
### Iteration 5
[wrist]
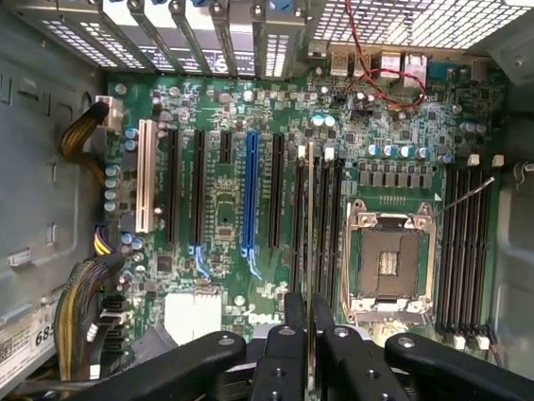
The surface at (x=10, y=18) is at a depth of 18.9 centimeters.
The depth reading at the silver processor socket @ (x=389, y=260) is 30.2 centimeters.
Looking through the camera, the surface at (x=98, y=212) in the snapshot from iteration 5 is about 29.4 centimeters away.

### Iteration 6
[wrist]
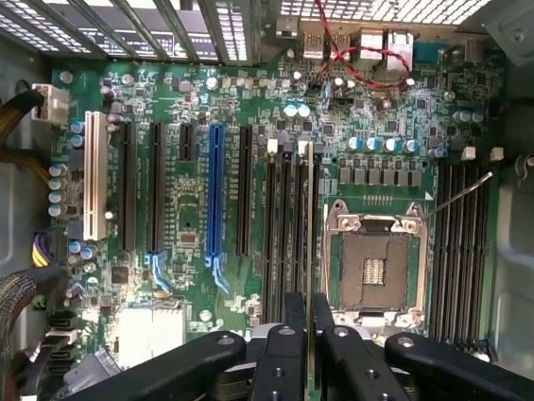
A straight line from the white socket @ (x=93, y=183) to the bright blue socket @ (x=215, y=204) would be 8.0 centimeters long.
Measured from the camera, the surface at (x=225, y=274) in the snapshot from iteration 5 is 30.1 centimeters away.
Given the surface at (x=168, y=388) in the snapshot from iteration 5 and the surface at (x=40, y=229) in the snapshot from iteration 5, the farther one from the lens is the surface at (x=40, y=229) in the snapshot from iteration 5.
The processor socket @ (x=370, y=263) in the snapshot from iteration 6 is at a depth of 26.7 centimeters.
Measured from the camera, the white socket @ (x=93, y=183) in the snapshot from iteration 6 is 24.5 centimeters away.
